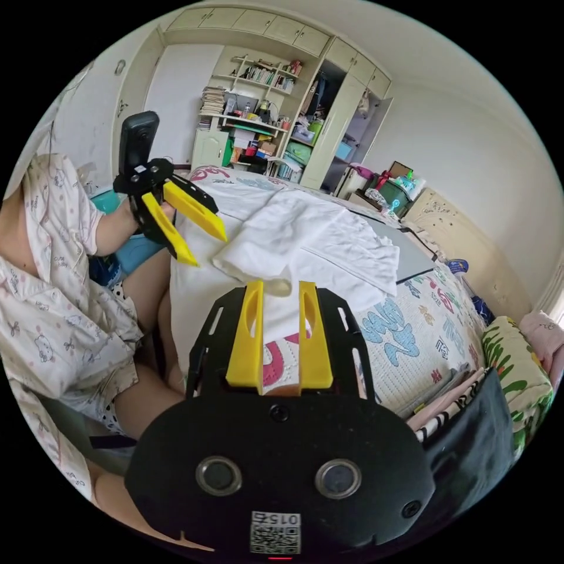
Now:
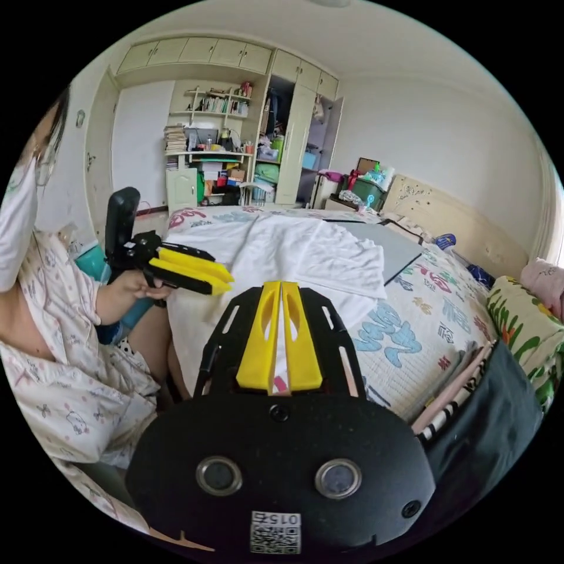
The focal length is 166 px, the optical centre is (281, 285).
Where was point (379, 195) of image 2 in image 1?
[405, 202]
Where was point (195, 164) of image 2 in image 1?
[228, 128]
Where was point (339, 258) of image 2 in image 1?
[357, 246]
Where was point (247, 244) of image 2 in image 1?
[266, 206]
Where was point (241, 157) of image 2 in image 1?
[275, 131]
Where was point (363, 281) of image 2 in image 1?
[377, 273]
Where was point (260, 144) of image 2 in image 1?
[298, 123]
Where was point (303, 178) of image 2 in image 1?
[333, 167]
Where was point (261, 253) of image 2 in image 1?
[278, 217]
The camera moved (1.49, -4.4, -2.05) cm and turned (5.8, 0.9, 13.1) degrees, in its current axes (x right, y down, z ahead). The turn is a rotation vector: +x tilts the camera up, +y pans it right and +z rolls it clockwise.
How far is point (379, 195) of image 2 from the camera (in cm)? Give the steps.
Same point in image 1: (405, 202)
Lens distortion: too large to triangulate
Estimated depth: about 239.3 cm
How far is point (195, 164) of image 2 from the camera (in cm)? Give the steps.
Same point in image 1: (228, 128)
Lens distortion: too large to triangulate
Estimated depth: about 240.3 cm
